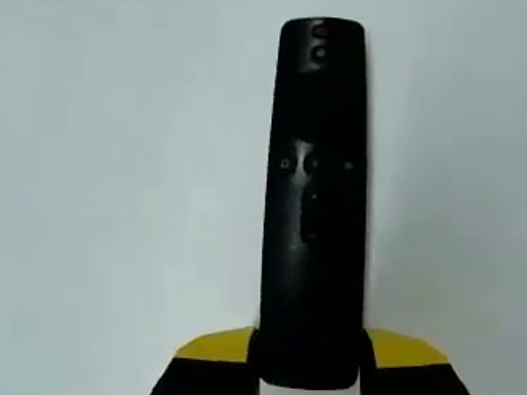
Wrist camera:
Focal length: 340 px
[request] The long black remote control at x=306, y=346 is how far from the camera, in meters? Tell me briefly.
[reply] Looking through the camera, the long black remote control at x=306, y=346 is about 0.101 meters away.
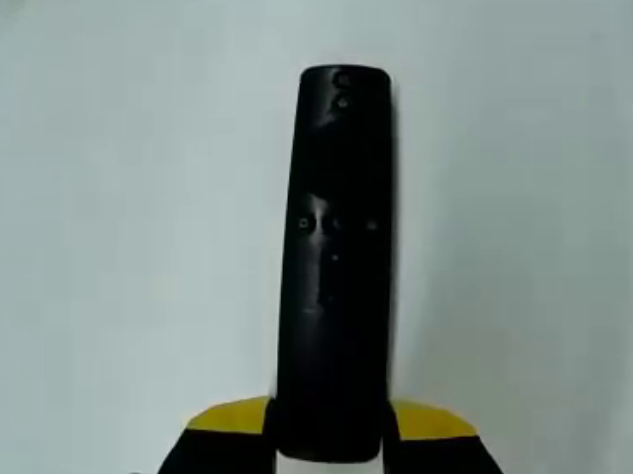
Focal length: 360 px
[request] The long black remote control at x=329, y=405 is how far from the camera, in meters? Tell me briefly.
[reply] Looking through the camera, the long black remote control at x=329, y=405 is about 0.101 meters away.
